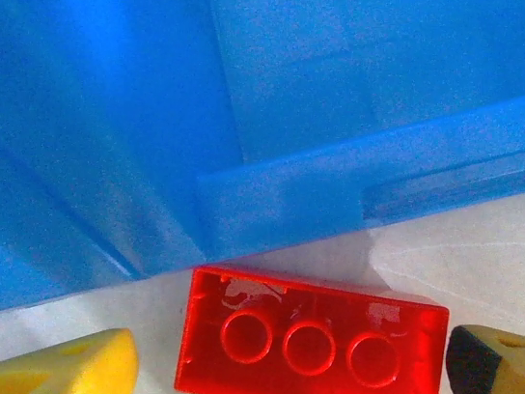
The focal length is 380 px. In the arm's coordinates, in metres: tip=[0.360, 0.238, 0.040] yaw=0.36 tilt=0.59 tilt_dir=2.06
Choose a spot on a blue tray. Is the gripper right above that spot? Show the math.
Blue tray: pixel (272, 204)
Going straight down, the gripper lands at: (293, 345)
Error right in the image ~ 0.000 m
Error up in the image ~ 0.031 m
Image right, in the arm's axes = (cos(yaw), sin(yaw)) = (cos(0.36), sin(0.36)) = (0.936, 0.352)
Image up, in the arm's axes = (-sin(yaw), cos(yaw)) = (-0.352, 0.936)
Move = error right * image right + error up * image up = 0.000 * (0.936, 0.352) + 0.031 * (-0.352, 0.936) = (-0.011, 0.029) m
New position = tip + move = (0.360, 0.238) + (-0.011, 0.029) = (0.349, 0.267) m
Distance to move = sqrt((-0.011)**2 + 0.029**2) = 0.031 m
Lined up (within 0.02 m)? 0.031 >= 0.02, so no
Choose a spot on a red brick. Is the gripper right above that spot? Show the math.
Red brick: pixel (311, 349)
Going straight down, the gripper lands at: (293, 345)
Error right in the image ~ 0.004 m
Error up in the image ~ 0.000 m
Image right, in the arm's axes = (cos(yaw), sin(yaw)) = (cos(0.36), sin(0.36)) = (0.936, 0.352)
Image up, in the arm's axes = (-sin(yaw), cos(yaw)) = (-0.352, 0.936)
Move = error right * image right + error up * image up = 0.004 * (0.936, 0.352) + 0.000 * (-0.352, 0.936) = (0.004, 0.001) m
New position = tip + move = (0.360, 0.238) + (0.004, 0.001) = (0.364, 0.239) m
Distance to move = sqrt(0.004**2 + 0.001**2) = 0.004 m
Lined up (within 0.02 m)? 0.004 < 0.02, so yes
